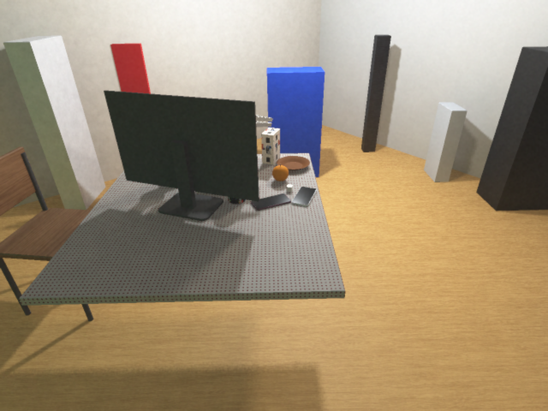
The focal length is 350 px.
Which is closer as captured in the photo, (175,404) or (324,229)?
(324,229)

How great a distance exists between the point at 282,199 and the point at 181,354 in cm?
96.8

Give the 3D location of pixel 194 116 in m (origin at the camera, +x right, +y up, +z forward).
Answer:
(-0.270, 0.305, 1.202)

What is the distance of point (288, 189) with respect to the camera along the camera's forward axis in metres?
1.509

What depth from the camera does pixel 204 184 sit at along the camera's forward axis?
1.336 meters

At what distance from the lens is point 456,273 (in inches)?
87.98

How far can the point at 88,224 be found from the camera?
1.315 m

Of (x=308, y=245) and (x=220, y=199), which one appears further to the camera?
(x=220, y=199)

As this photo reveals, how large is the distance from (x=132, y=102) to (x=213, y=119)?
0.321 meters

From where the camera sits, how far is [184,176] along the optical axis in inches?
51.75

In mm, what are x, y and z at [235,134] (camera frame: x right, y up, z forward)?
(-128, 238, 1187)

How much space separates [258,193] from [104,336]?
125.8 centimetres

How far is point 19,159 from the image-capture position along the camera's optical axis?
1.887 metres

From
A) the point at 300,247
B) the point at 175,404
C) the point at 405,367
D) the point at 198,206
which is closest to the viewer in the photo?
the point at 300,247

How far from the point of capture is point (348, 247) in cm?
248.6

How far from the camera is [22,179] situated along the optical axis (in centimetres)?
191.5

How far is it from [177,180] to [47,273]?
1.690 feet

